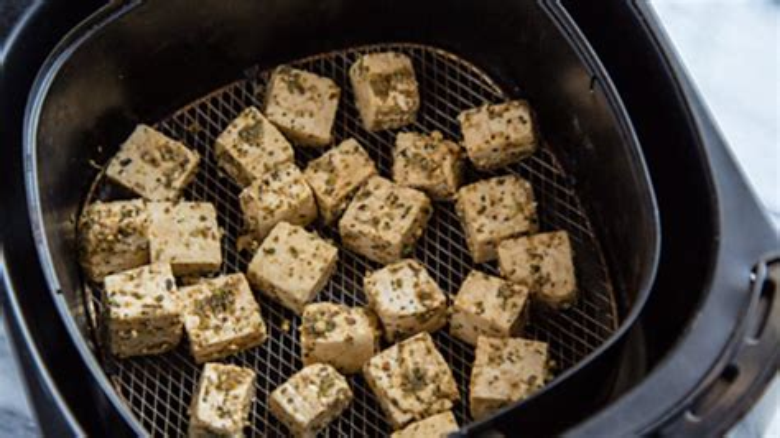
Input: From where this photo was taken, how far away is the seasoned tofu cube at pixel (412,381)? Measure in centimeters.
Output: 62 centimeters.
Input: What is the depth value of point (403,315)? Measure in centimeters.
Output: 63 centimeters.
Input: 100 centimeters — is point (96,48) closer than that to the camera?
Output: Yes.
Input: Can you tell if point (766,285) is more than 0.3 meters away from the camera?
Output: Yes.
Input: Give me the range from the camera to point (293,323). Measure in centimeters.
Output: 64 centimeters.
